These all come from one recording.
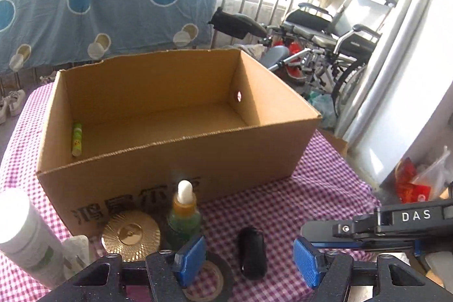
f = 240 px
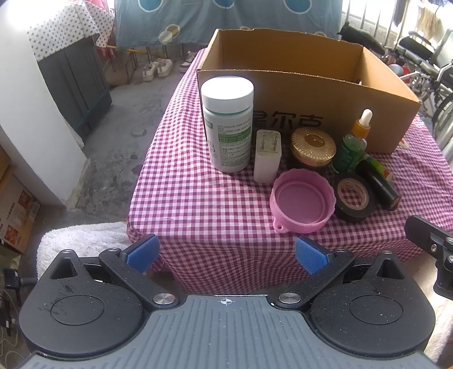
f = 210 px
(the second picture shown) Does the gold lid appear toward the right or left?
right
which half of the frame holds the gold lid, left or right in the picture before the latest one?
left
